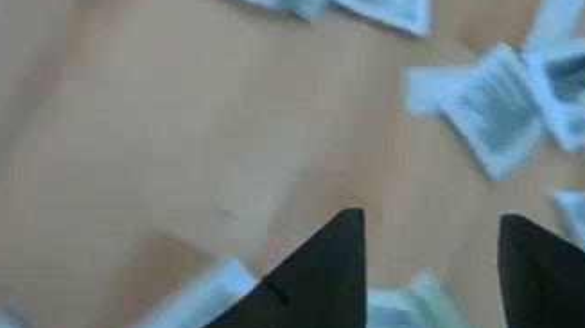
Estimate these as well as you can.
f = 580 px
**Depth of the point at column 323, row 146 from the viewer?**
255 millimetres

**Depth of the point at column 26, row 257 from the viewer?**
222 millimetres

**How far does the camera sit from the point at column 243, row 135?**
247 millimetres

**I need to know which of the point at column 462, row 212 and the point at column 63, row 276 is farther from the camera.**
the point at column 462, row 212

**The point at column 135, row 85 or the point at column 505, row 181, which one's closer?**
the point at column 135, row 85

